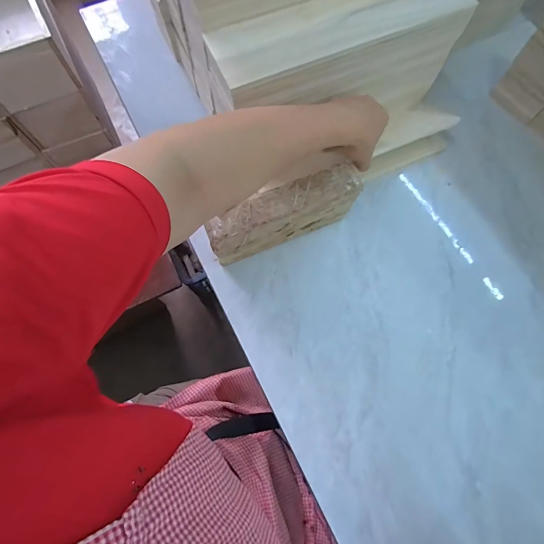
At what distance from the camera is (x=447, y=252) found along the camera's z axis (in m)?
0.498

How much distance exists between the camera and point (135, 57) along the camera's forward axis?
60.4 centimetres

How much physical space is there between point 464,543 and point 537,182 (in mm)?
545

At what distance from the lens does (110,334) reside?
102.8 cm

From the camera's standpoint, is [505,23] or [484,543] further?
[505,23]

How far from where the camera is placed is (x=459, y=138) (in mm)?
558

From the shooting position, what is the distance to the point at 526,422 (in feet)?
1.415

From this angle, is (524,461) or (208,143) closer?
(208,143)

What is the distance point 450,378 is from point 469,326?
0.262 feet

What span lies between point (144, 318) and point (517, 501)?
3.336 feet

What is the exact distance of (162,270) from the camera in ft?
2.342

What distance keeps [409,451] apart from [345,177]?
367 mm

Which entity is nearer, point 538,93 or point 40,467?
point 40,467

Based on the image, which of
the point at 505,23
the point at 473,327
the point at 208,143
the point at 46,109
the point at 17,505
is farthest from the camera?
the point at 505,23

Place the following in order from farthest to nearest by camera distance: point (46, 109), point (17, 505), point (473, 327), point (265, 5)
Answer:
point (46, 109)
point (473, 327)
point (265, 5)
point (17, 505)

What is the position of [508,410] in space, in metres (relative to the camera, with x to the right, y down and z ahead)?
(0.321, 0.187, 0.437)

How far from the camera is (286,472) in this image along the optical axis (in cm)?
47.0

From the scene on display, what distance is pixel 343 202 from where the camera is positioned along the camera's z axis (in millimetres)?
441

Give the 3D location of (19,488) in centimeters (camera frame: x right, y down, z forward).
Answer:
(-10.6, 9.1, 13.5)

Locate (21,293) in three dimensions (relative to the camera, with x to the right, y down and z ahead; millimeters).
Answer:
(-109, 9, 140)

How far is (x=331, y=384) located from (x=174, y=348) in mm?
804

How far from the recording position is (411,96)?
1.717 ft

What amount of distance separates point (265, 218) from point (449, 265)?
0.986 ft
